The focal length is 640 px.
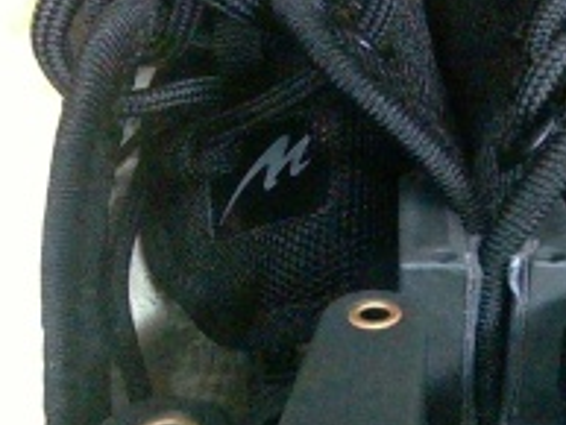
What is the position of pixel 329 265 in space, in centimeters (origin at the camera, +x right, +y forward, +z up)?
(0.8, 10.4, -0.9)

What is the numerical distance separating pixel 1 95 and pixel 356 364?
0.616 ft

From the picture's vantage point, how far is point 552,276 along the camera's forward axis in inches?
2.98

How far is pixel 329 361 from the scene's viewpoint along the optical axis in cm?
6.6

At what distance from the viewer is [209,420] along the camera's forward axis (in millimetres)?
64

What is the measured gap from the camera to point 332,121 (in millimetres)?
105

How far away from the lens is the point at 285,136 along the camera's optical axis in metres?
0.11

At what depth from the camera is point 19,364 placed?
0.21m

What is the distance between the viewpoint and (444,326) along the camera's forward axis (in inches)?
3.08

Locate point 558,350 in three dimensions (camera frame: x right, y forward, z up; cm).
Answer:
(3.5, 7.7, -1.8)

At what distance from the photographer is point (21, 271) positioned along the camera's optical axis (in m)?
0.21

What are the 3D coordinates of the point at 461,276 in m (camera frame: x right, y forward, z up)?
(0.022, 0.077, -0.008)

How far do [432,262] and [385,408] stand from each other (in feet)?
0.08

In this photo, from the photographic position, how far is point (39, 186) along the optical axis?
221 mm
